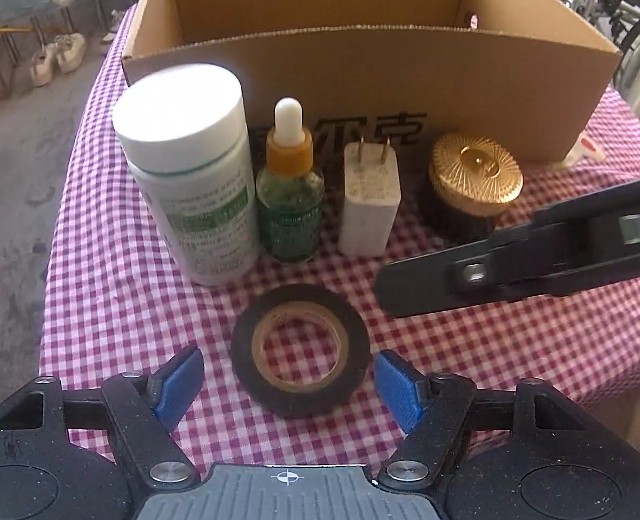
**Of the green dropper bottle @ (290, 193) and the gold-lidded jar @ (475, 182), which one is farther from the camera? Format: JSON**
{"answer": "gold-lidded jar"}

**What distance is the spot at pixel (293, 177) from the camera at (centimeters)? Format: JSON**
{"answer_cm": 16.7}

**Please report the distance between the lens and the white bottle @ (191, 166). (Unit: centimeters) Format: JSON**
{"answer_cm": 13.4}

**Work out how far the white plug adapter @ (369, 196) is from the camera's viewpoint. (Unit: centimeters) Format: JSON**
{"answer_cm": 18.6}

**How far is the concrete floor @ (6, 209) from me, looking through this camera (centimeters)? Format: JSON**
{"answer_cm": 79.5}

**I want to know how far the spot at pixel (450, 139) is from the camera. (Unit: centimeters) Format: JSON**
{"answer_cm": 21.7}

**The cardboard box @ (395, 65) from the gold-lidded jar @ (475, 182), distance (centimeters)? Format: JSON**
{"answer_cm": 7.4}

